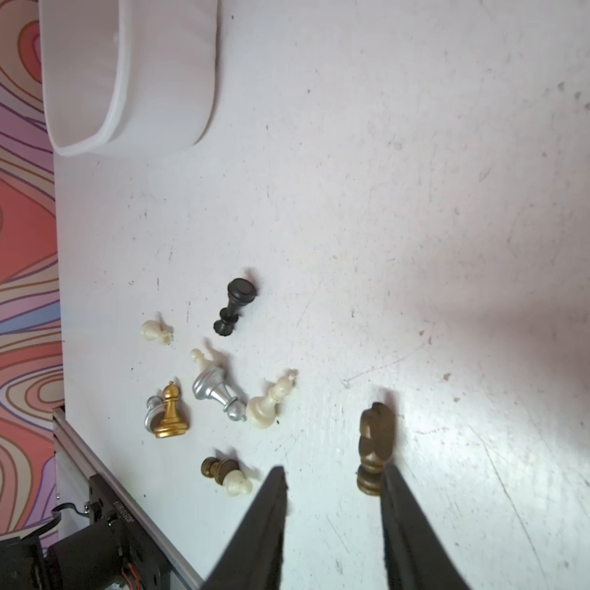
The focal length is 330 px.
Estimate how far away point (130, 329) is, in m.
0.352
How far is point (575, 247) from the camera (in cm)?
11.6
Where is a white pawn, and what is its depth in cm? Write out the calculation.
Position in the image: (261, 408)
Endpoints: (253, 425), (279, 379)
Size in the image = sqrt((279 - 253)**2 + (425 - 379)**2) = 53 px
True size ~ 3.1 cm
Depth = focal length * true size / size in the image = 330 * 3.1 / 53 = 19.3 cm
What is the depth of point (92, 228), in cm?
40.4
